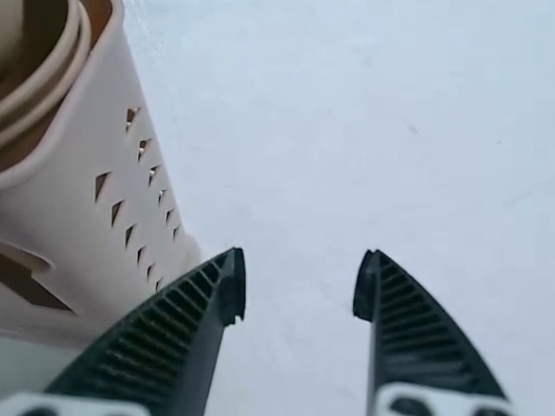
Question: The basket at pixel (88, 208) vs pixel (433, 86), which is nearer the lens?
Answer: Out of the basket at pixel (88, 208) and pixel (433, 86), closest to the camera is the basket at pixel (88, 208).

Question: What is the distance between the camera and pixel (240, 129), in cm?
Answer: Seen from the camera, pixel (240, 129) lies at a depth of 30.7 cm.

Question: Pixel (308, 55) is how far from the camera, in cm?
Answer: The distance from the camera to pixel (308, 55) is 33.9 cm.

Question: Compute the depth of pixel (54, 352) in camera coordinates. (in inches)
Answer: From where the picture was taken, pixel (54, 352) is about 9.4 in away.

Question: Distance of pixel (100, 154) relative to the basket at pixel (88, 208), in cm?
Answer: The distance separating the basket at pixel (88, 208) and pixel (100, 154) is roughly 1.6 cm.

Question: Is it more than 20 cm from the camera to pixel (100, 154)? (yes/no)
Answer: No.

